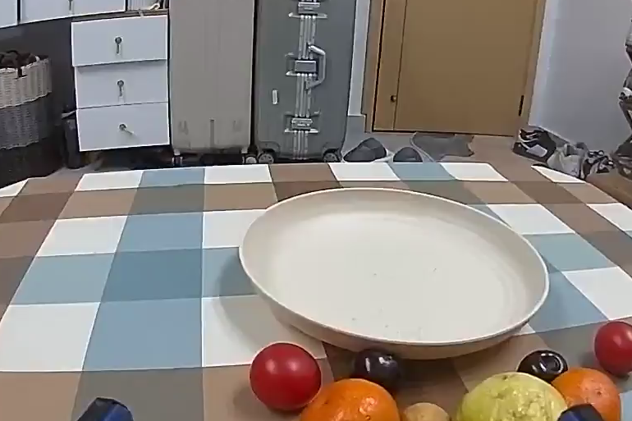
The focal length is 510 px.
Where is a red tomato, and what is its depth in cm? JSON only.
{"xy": [286, 374], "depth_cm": 21.4}
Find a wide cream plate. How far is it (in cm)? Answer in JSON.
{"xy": [414, 274], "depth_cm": 34.0}
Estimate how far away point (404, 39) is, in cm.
217.8
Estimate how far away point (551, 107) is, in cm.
237.5
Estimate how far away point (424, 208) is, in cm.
39.9
